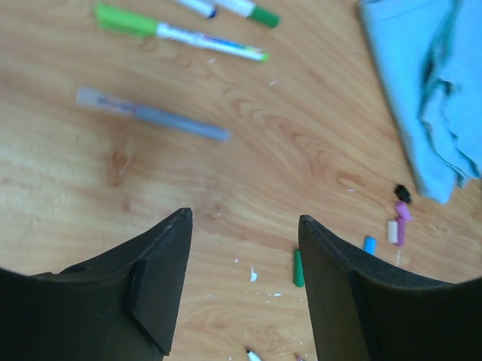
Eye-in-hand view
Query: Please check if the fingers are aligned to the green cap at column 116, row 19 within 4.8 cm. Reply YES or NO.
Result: NO
